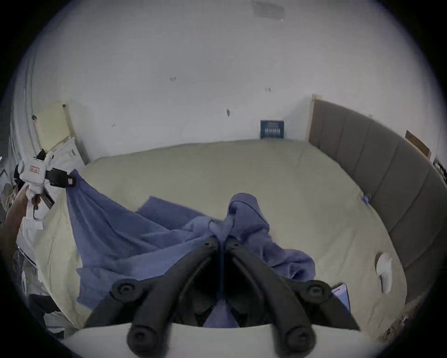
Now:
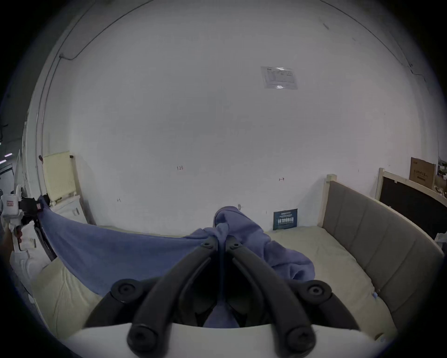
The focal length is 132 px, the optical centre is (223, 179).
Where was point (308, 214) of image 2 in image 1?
[294, 128]
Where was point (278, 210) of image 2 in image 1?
[264, 119]
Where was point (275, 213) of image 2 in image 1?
[262, 122]
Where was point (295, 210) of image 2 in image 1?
[282, 123]
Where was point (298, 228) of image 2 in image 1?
[284, 140]
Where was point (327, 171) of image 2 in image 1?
[312, 90]
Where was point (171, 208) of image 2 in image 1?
[162, 120]
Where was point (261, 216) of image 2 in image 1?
[249, 123]
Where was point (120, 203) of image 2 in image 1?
[115, 128]
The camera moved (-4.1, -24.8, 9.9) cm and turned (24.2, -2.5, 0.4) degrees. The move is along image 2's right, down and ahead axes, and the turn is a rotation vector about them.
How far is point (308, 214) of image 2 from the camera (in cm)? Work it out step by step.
Match in image 1: (294, 128)
Lens distortion: too large to triangulate
Depth by eye ~ 82.3 cm
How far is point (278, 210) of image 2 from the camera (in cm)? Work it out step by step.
Match in image 1: (264, 119)
Lens distortion: too large to triangulate
Depth by eye ~ 82.9 cm
